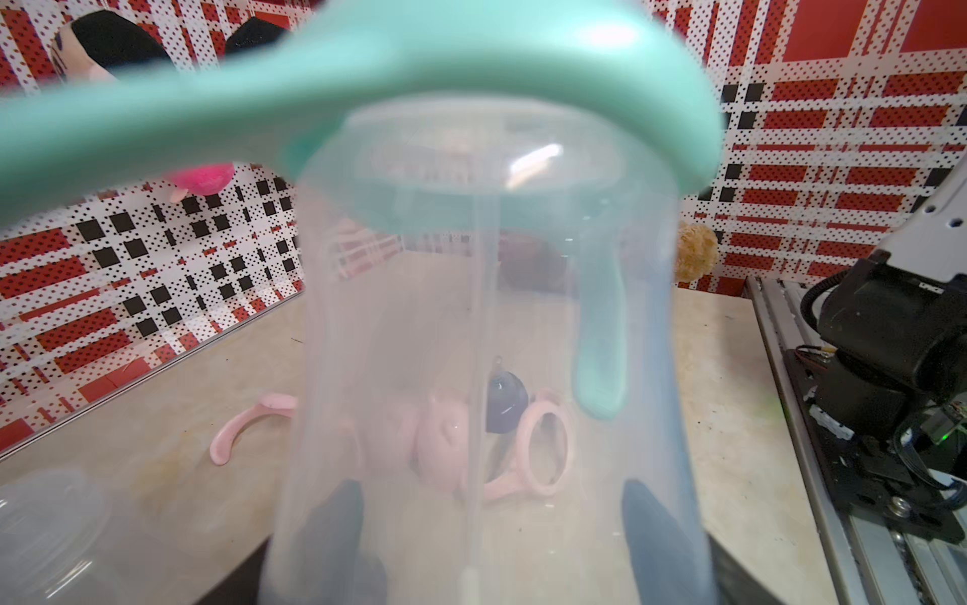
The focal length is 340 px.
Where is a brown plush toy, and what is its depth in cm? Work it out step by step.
Location: (696, 259)
Edges: (694, 279), (699, 225)
Apparent size = sqrt((699 - 694)**2 + (279 - 225)**2) = 54 px
Actual size ~ 6.7 cm
Distance = focal length * actual size / apparent size = 340 * 6.7 / 54 = 42.2 cm
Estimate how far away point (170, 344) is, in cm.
51.2
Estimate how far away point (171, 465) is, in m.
0.329
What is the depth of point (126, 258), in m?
0.452
